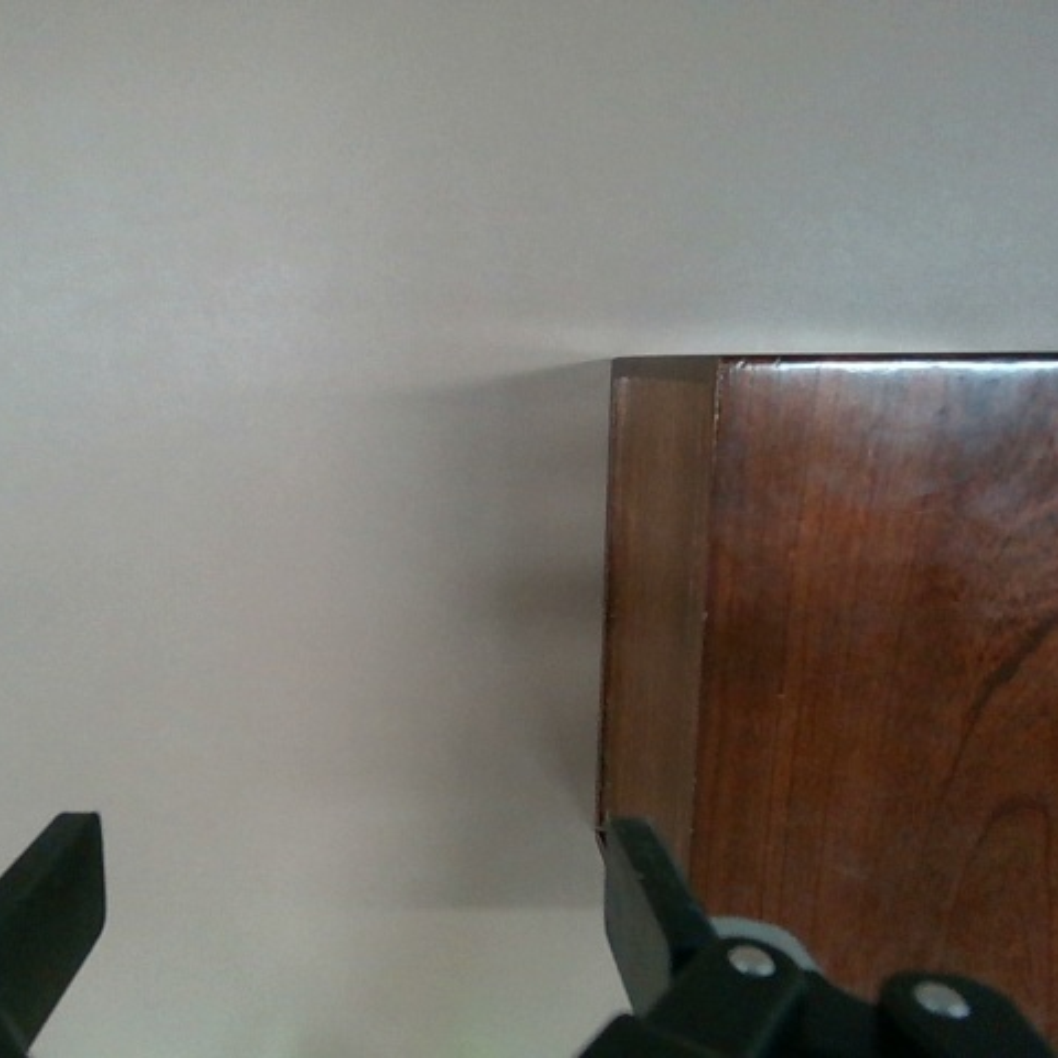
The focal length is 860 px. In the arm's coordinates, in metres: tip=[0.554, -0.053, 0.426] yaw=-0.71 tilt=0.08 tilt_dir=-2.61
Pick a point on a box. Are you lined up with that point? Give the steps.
Box: pixel (887, 640)
Going straight down, the gripper lands at: (409, 526)
Offset right in the picture ~ 0.220 m
Offset up in the picture ~ -0.022 m
Picture right, in the arm's axes = (cos(yaw), sin(yaw)) = (cos(-0.71), sin(-0.71)) = (0.758, -0.652)
Picture up, in the arm's axes = (-sin(yaw), cos(yaw)) = (0.652, 0.758)
Move = offset right * picture right + offset up * picture up = 0.220 * (0.758, -0.652) + (-0.022) * (0.652, 0.758) = (0.152, -0.160) m
Goal = tip + move = (0.554, -0.053) + (0.152, -0.160) = (0.706, -0.213) m
Distance to move = sqrt(0.152**2 + (-0.160)**2) = 0.221 m
Lined up (within 0.02 m)? 0.221 >= 0.02, so no
